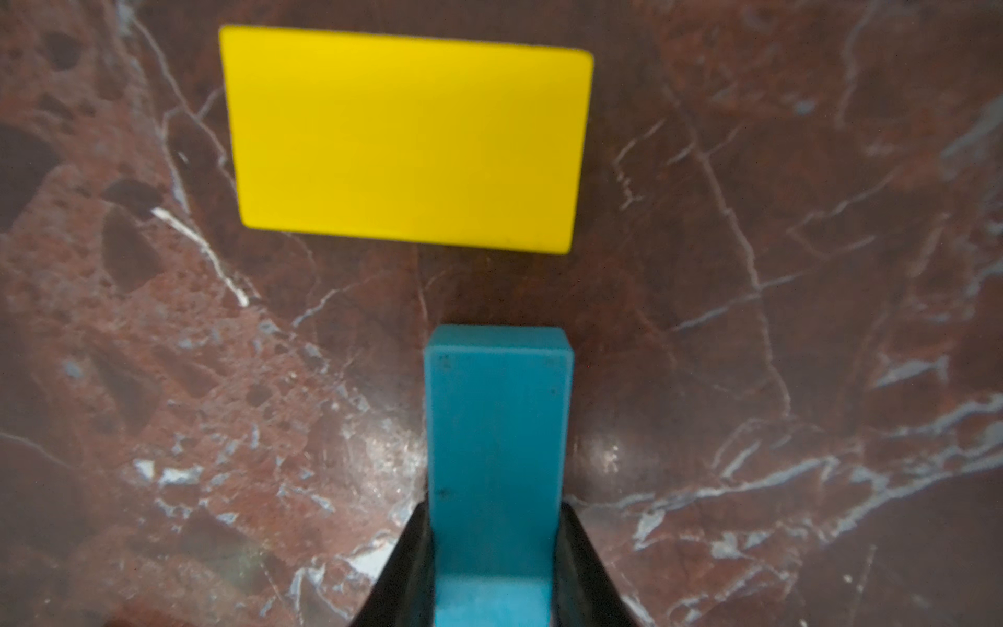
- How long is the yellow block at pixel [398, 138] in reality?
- 6.0 centimeters.
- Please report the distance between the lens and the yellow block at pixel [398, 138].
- 5.9 centimeters.
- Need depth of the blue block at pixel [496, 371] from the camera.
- 6.9 centimeters.
